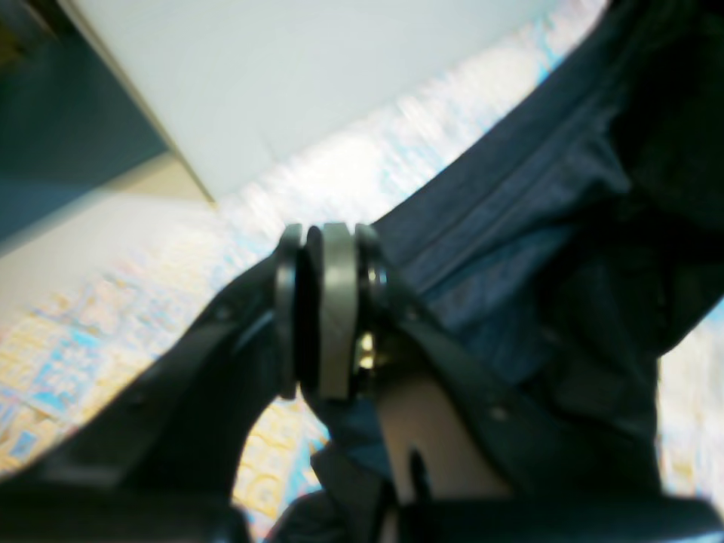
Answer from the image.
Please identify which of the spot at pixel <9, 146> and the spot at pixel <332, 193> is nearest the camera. the spot at pixel <332, 193>
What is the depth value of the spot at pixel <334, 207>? 21.2 inches
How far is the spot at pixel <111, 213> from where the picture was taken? 24.5 inches
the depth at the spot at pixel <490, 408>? 2.5 inches
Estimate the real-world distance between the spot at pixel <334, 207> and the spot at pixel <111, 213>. 14.7 inches
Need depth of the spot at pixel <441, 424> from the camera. 2.7 inches
